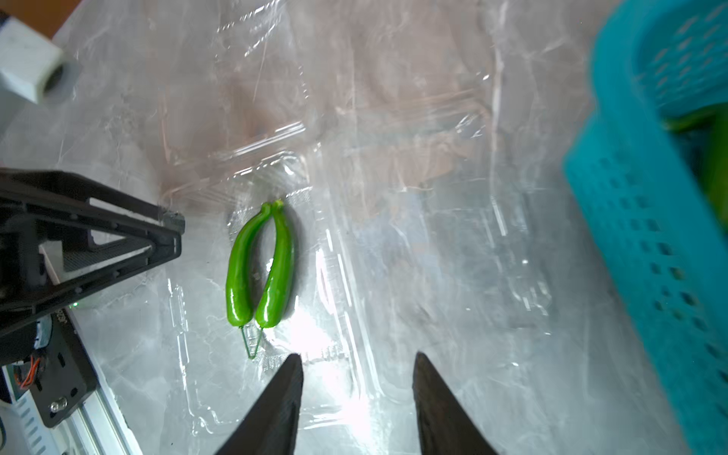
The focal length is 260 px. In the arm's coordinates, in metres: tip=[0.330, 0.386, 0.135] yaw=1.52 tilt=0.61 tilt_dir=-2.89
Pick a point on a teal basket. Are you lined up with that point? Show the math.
Teal basket: pixel (625, 143)
Spot straight below the gripper: (387, 306)
Error right in the image ~ 0.099 m
Error up in the image ~ 0.078 m
Image right, in the arm's axes = (cos(yaw), sin(yaw)) = (cos(1.52), sin(1.52)) = (0.051, 0.999)
Image up, in the arm's axes = (-sin(yaw), cos(yaw)) = (-0.999, 0.051)
Move = error right * image right + error up * image up = 0.099 * (0.051, 0.999) + 0.078 * (-0.999, 0.051) = (-0.073, 0.103) m
Goal = tip + move = (0.330, 0.386) + (-0.073, 0.103) = (0.257, 0.489) m
Distance to move = sqrt((-0.073)**2 + 0.103**2) = 0.126 m
Lined up (within 0.02 m)? 0.126 >= 0.02, so no
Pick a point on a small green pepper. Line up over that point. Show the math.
Small green pepper: pixel (239, 285)
Spot straight below the gripper: (387, 306)
Error right in the image ~ -0.126 m
Error up in the image ~ 0.014 m
Image right, in the arm's axes = (cos(yaw), sin(yaw)) = (cos(1.52), sin(1.52)) = (0.051, 0.999)
Image up, in the arm's axes = (-sin(yaw), cos(yaw)) = (-0.999, 0.051)
Move = error right * image right + error up * image up = -0.126 * (0.051, 0.999) + 0.014 * (-0.999, 0.051) = (-0.020, -0.125) m
Goal = tip + move = (0.330, 0.386) + (-0.020, -0.125) = (0.310, 0.261) m
Distance to move = sqrt((-0.020)**2 + (-0.125)**2) = 0.127 m
Lined up before moving (within 0.02 m)? 0.127 >= 0.02, so no
